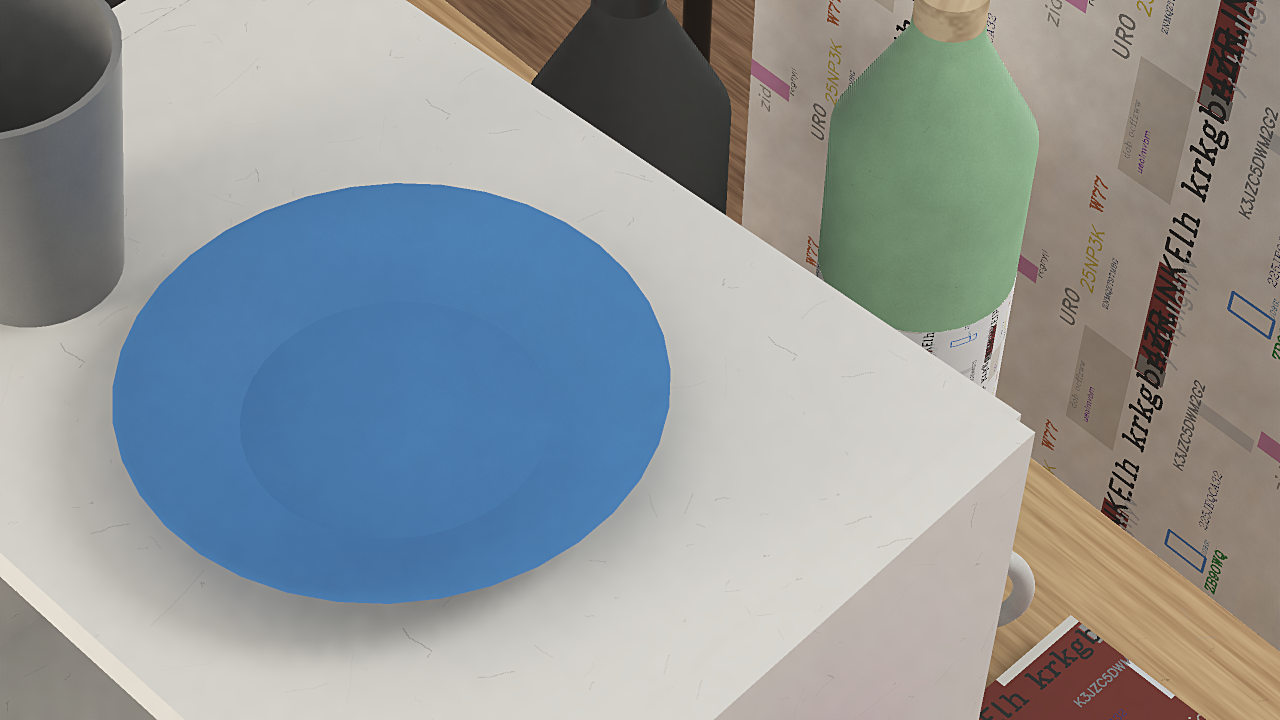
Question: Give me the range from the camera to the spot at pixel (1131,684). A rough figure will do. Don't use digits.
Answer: forty-six inches

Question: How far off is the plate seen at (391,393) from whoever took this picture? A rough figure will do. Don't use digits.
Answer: thirty-five inches

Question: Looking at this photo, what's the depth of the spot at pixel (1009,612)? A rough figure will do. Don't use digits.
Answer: forty-six inches

